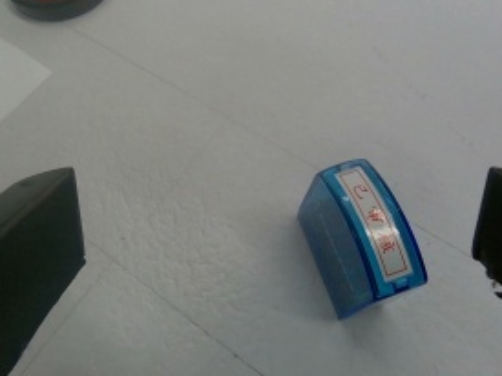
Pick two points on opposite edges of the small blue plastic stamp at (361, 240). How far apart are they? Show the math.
Real size: about 4.5 cm
Edges: (332, 168), (385, 299)
Size in pixels = sqrt((385 - 332)^2 + (299 - 168)^2) = 141 px
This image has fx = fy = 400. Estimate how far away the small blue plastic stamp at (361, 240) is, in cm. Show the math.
Distance from the camera = focal length * real size / size in pixels = 400 * 4.5 / 141 = 12.8 cm
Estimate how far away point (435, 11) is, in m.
0.243
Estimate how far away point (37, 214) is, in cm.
7.2
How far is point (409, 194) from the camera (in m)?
0.192
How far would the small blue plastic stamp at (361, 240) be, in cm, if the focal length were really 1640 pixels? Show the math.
Distance from the camera = focal length * real size / size in pixels = 1640 * 4.5 / 141 = 52.3 cm
